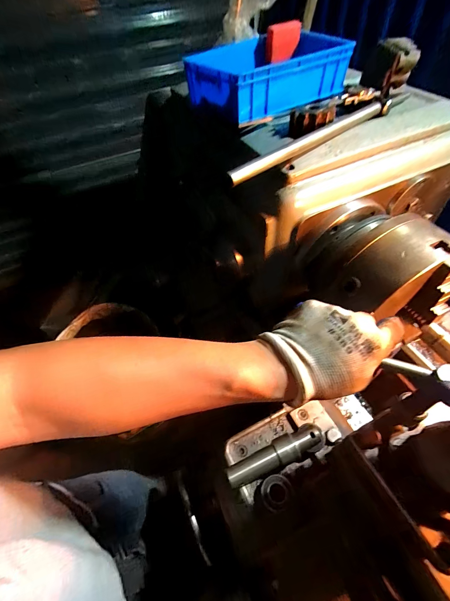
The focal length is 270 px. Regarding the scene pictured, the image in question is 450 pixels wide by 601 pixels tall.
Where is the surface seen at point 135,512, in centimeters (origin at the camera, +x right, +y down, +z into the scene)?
(-17.8, 42.1, 54.6)

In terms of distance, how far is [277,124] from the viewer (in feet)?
1.680

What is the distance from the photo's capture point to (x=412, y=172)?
1.661ft

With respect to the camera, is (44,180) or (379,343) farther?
(44,180)

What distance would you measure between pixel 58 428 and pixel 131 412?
57mm

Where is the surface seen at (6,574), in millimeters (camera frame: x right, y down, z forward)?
(-155, 194, 194)

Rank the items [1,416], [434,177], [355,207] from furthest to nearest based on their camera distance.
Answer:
[434,177]
[355,207]
[1,416]

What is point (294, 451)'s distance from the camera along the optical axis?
45.0cm

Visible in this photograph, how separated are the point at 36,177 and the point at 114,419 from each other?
69.94 inches

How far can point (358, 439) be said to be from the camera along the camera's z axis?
312mm

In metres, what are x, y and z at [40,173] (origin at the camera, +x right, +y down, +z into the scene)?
(-0.997, -0.689, 1.486)

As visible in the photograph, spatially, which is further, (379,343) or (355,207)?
(355,207)

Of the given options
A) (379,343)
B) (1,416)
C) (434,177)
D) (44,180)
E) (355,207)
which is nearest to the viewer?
(1,416)

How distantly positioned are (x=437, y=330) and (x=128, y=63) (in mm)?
1619

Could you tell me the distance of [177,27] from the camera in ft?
4.164

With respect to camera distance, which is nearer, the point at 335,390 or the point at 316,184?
the point at 335,390

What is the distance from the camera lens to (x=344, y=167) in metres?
0.477

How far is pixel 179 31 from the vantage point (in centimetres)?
129.3

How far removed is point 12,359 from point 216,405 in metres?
0.167

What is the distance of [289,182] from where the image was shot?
1.482 feet

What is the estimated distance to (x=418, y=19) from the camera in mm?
870

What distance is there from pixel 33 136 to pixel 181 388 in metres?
1.661

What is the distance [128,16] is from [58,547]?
1763 millimetres
